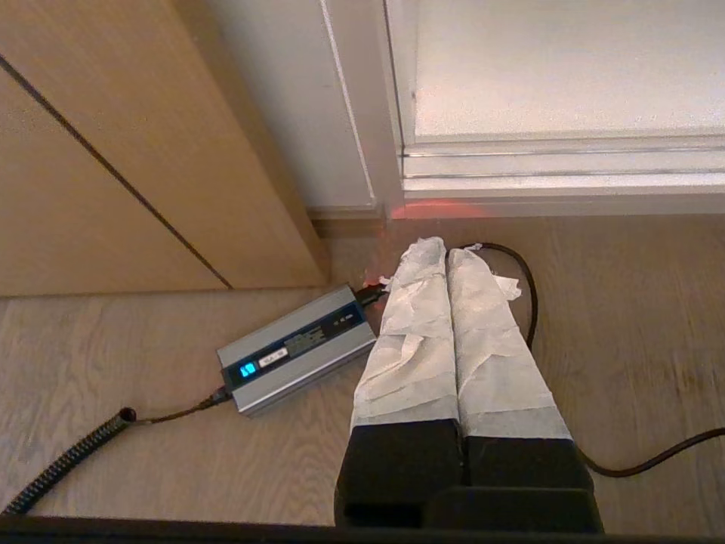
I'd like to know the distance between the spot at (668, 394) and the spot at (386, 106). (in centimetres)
Close to 55.9 centimetres.

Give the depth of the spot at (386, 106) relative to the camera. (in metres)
Maybe 0.616 metres.

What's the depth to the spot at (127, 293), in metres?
0.872 metres from the camera.

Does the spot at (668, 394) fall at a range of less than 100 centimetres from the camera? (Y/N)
Y

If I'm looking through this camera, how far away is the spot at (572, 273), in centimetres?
Close to 76.3 centimetres.

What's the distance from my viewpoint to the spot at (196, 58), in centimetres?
Roughly 40.0 centimetres from the viewpoint.

